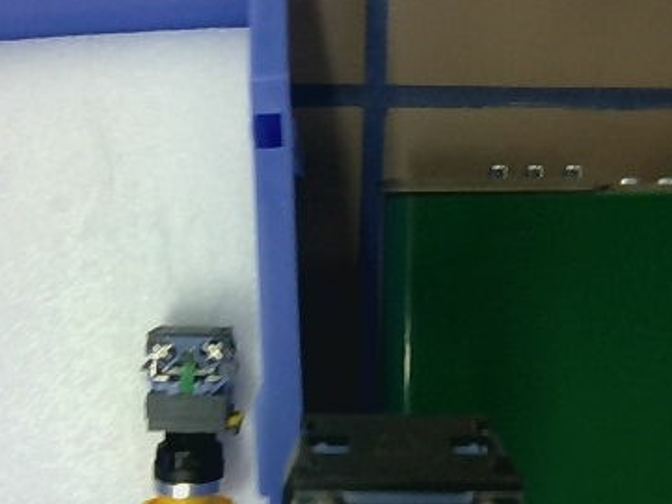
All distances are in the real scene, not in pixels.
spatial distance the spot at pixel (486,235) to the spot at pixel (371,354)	9.8cm.
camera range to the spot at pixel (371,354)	40.0cm.
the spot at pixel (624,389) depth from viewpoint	33.0cm.
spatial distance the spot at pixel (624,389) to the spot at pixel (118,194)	22.1cm.
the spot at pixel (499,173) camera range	39.6cm.
